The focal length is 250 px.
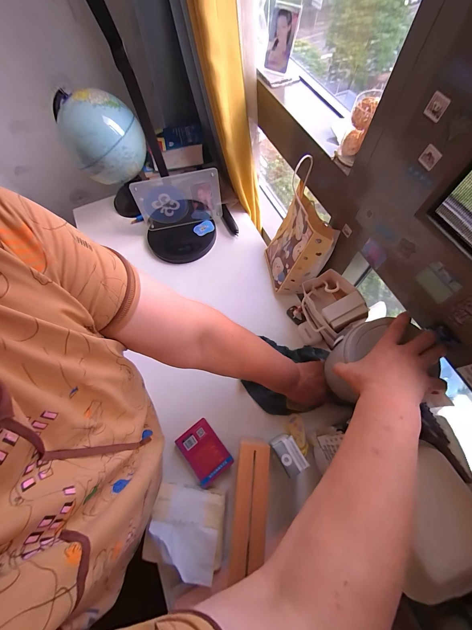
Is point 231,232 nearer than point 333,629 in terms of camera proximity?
No

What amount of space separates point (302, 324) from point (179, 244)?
41.3 centimetres

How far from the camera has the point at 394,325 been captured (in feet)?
1.26

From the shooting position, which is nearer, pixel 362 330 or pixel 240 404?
pixel 362 330

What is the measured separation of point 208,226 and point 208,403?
1.642ft

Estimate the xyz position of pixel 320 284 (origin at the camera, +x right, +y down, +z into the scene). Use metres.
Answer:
(0.175, -0.063, 0.523)

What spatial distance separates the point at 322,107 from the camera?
20.34 inches

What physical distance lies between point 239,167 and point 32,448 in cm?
73.3

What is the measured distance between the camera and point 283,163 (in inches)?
36.23

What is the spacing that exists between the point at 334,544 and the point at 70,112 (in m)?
0.85

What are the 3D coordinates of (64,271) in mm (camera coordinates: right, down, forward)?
(-153, -39, 227)

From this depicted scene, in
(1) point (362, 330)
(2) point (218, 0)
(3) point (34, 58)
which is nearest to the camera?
(1) point (362, 330)

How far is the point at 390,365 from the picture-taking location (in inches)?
12.75

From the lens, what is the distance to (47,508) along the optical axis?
6.91 inches

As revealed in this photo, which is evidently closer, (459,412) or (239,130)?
(459,412)

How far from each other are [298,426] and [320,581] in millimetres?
377

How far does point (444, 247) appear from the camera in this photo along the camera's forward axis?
0.32m

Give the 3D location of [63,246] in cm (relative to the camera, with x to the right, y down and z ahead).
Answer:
(-15.5, -6.1, 22.7)

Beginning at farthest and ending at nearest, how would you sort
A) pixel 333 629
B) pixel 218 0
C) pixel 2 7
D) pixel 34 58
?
1. pixel 34 58
2. pixel 2 7
3. pixel 218 0
4. pixel 333 629

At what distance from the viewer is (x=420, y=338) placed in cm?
36.2

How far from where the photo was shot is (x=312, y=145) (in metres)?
0.48

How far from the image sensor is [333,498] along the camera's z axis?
21.8 centimetres

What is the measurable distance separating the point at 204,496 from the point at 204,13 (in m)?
0.90
